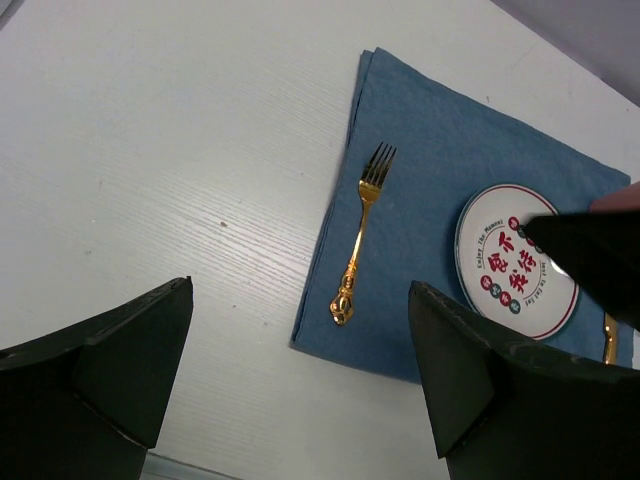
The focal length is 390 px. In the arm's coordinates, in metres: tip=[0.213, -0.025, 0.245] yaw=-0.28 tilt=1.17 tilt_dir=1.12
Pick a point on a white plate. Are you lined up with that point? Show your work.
White plate: pixel (512, 284)
Where the gripper would land, going straight down: (213, 321)
Error right in the image: about 0.354 m
Error up in the image: about 0.052 m
Image right, in the arm's axes = (cos(yaw), sin(yaw)) = (cos(-0.28), sin(-0.28)) = (0.961, -0.276)
Image up, in the arm's axes = (-sin(yaw), cos(yaw)) = (0.276, 0.961)
Move = error right * image right + error up * image up = 0.354 * (0.961, -0.276) + 0.052 * (0.276, 0.961) = (0.355, -0.048) m
New position = tip + move = (0.213, -0.025) + (0.355, -0.048) = (0.568, -0.073) m
Length of the move = sqrt(0.355^2 + (-0.048)^2) = 0.358 m
Lined up (within 0.02 m)? 0.358 >= 0.02, so no
